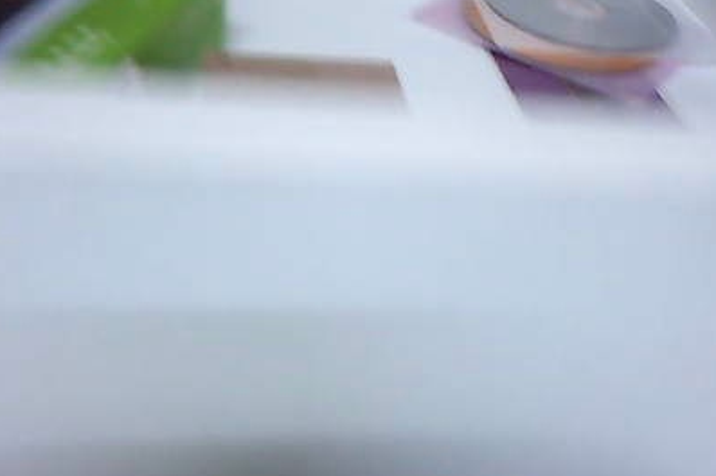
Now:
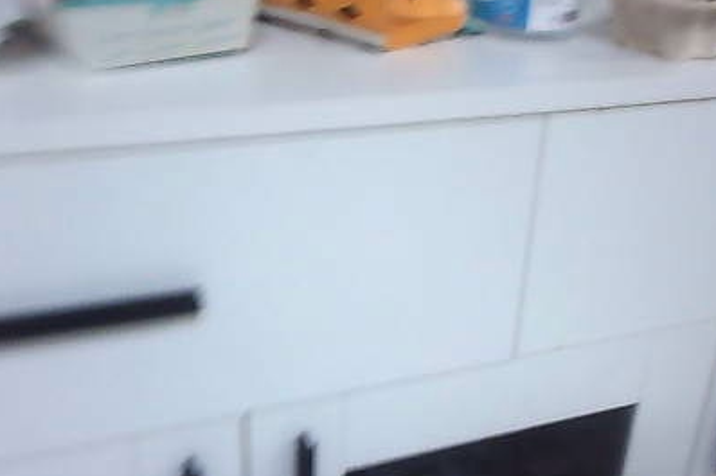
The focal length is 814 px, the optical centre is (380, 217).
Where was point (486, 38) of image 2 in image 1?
out of view
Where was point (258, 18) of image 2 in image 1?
out of view
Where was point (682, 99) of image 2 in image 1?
out of view
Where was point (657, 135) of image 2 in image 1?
out of view
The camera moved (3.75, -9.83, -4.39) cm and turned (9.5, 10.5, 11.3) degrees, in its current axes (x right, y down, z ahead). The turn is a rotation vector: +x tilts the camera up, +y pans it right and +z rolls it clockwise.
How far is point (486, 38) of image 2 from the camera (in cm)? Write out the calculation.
Same point in image 1: out of view, so can't triangulate
Estimated depth ≈ 60.2 cm
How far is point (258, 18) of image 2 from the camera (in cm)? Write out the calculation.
Same point in image 1: out of view, so can't triangulate
Estimated depth ≈ 61.7 cm
